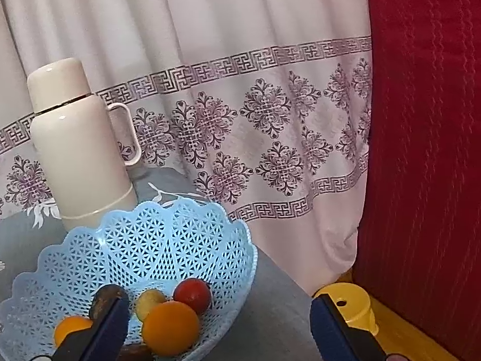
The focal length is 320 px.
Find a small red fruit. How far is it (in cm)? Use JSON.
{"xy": [192, 292], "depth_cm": 23.5}
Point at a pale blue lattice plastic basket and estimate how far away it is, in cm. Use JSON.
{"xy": [152, 245], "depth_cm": 31.4}
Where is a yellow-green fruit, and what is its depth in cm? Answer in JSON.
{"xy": [149, 299], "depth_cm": 23.2}
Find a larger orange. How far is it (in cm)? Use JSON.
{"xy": [172, 324], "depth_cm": 20.2}
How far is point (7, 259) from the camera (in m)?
0.397
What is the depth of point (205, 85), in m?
0.711
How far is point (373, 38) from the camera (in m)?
0.817
